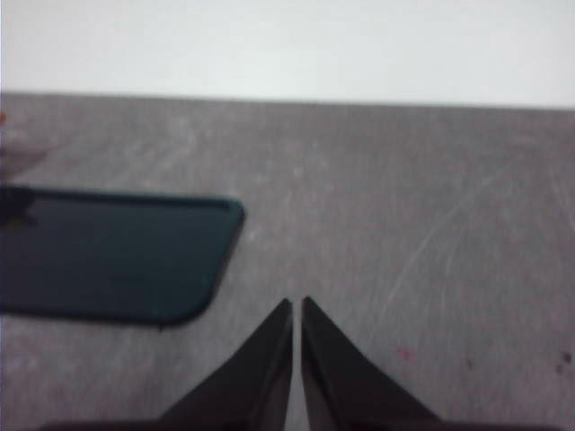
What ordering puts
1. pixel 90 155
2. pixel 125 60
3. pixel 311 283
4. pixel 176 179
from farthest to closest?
pixel 125 60 → pixel 90 155 → pixel 176 179 → pixel 311 283

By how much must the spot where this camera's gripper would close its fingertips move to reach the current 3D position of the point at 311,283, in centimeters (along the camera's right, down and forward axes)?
(1.2, 2.3, 18.8)

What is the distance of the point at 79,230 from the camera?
36.2 centimetres

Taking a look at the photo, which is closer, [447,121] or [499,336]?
[499,336]

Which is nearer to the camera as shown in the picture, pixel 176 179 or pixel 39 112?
pixel 176 179

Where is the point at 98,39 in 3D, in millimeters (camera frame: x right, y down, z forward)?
(-332, -296, 688)

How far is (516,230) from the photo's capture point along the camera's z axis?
0.373 metres

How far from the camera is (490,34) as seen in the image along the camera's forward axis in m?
0.628

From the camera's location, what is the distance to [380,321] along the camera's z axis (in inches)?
10.97

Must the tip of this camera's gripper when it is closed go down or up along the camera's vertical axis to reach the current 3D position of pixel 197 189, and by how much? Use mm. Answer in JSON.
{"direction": "up", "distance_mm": 56}

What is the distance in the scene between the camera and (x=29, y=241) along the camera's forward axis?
1.139 ft

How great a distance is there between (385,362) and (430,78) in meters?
0.551

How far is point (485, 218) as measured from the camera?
389mm

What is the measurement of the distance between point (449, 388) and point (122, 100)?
2.226 feet

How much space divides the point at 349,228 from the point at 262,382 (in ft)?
0.995

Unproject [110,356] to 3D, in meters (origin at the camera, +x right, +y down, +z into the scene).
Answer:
(-0.114, 0.088, 0.252)

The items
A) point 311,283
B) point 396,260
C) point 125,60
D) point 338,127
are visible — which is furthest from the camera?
point 125,60

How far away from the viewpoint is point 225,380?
0.078 m

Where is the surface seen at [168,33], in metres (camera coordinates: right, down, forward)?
(-0.208, -0.299, 0.672)

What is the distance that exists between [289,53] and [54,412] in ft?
1.960

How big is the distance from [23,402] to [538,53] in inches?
29.97

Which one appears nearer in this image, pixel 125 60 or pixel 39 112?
pixel 39 112

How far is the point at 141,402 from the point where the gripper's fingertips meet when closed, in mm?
154

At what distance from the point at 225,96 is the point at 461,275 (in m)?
0.536

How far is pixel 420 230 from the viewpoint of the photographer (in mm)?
372

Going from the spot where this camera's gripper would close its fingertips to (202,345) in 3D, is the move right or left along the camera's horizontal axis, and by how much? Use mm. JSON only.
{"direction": "left", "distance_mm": 60}

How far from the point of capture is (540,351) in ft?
0.845
